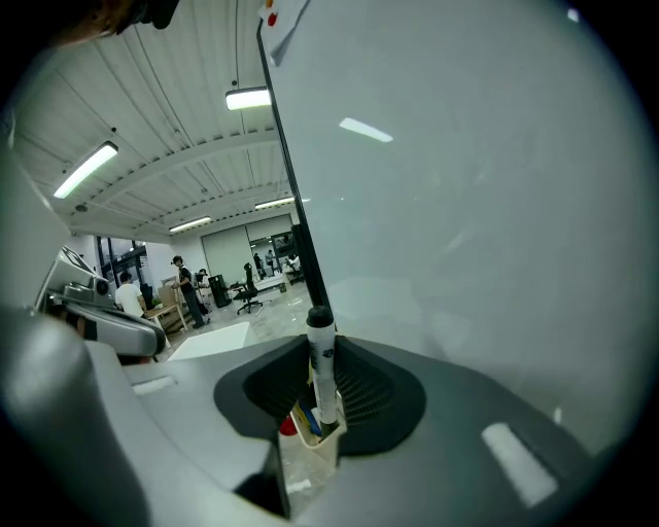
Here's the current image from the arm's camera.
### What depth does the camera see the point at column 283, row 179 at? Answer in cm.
About 335.6 centimetres.

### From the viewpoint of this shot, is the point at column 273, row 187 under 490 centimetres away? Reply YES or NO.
YES.

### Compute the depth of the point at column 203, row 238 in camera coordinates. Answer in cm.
About 353.6 centimetres.

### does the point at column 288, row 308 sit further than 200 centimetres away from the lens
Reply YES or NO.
YES.

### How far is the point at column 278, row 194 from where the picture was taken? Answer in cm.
About 360.2 centimetres.

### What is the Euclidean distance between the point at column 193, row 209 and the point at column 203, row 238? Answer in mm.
About 938 millimetres.

